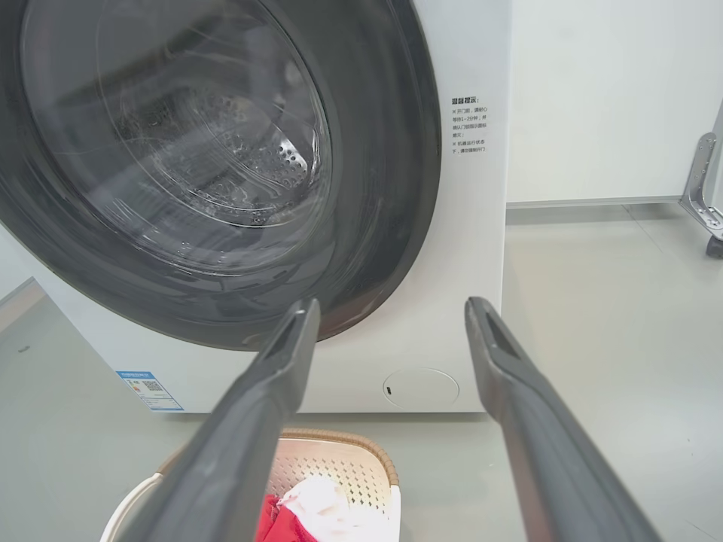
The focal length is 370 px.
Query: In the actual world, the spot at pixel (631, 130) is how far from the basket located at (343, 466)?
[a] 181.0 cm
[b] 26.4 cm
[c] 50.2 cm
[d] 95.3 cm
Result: [d] 95.3 cm
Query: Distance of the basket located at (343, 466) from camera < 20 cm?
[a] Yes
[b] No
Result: [b] No
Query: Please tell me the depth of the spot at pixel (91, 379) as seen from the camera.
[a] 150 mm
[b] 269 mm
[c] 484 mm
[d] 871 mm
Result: [d] 871 mm
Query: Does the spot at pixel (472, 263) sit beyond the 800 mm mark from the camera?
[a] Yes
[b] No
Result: [b] No
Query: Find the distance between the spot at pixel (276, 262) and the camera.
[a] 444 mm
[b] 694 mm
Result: [a] 444 mm
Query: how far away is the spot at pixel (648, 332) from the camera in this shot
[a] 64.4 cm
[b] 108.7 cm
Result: [a] 64.4 cm
